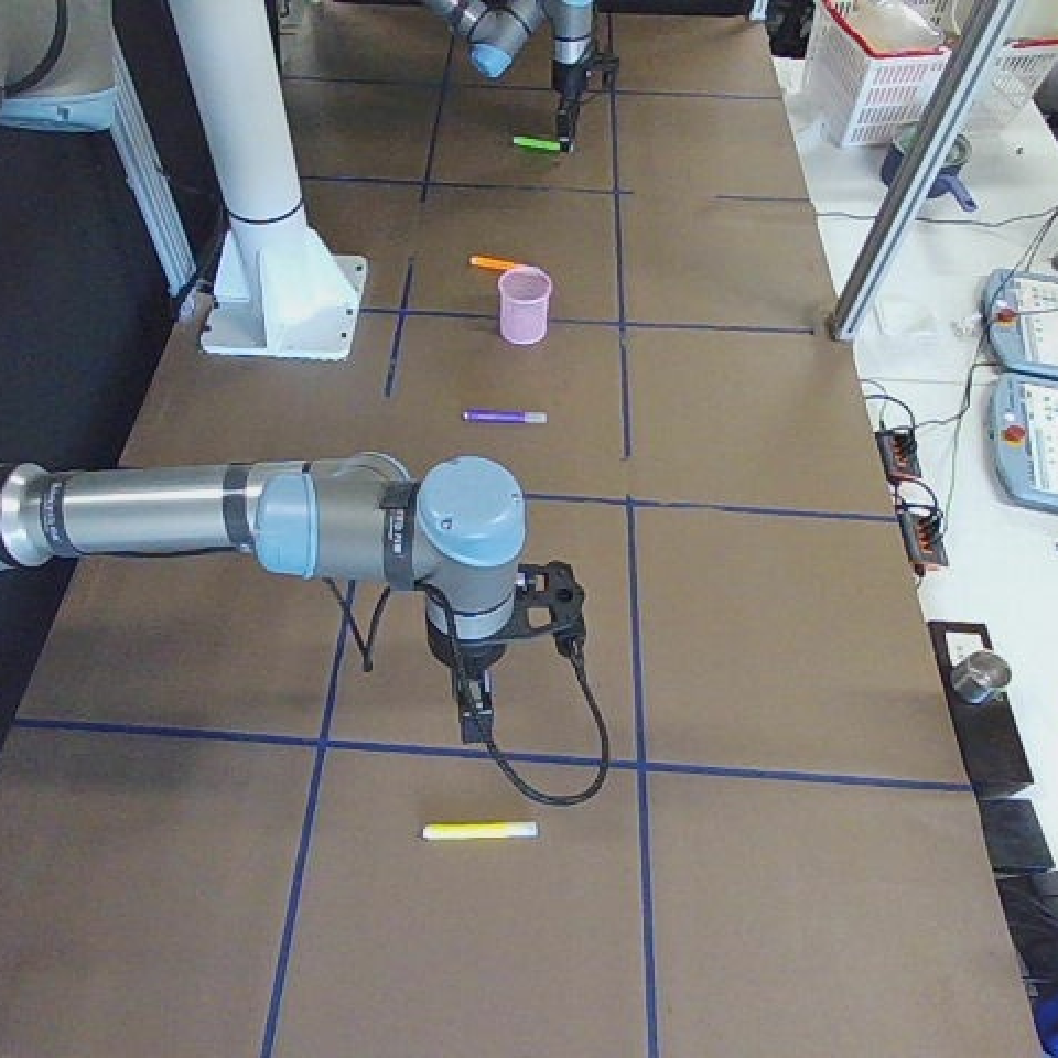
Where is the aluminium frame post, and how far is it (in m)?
(845, 322), 1.413 m
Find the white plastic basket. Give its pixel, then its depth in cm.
(871, 62), 180.1 cm
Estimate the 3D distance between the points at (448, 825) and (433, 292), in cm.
96.4
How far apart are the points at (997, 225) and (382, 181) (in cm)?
135.6
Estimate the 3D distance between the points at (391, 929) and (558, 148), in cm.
155.0
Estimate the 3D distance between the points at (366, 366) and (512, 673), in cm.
61.6
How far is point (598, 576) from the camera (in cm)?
116.1
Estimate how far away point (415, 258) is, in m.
1.561
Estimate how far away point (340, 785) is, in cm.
99.4
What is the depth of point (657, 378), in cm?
139.1
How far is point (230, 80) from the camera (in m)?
1.094
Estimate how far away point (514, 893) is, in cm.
92.5
